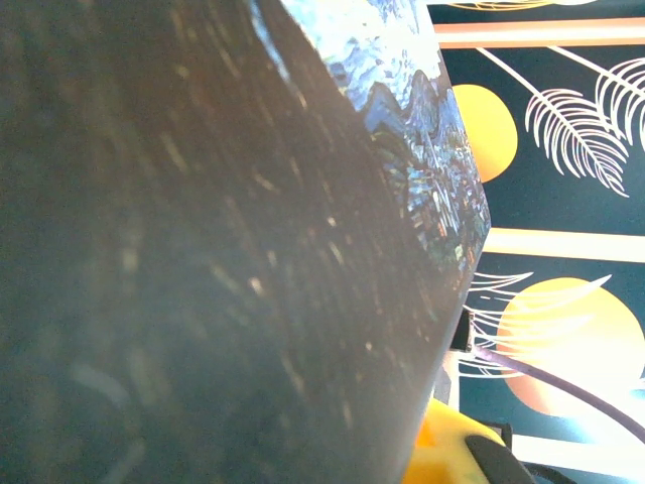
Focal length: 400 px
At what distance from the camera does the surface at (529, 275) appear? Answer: around 66.8 centimetres
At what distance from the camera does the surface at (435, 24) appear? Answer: around 69.4 centimetres
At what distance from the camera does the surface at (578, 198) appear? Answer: around 65.3 centimetres
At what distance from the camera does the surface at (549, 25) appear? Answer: around 66.0 centimetres
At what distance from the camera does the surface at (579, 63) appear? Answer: around 65.2 centimetres
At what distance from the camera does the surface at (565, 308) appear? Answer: around 65.8 centimetres
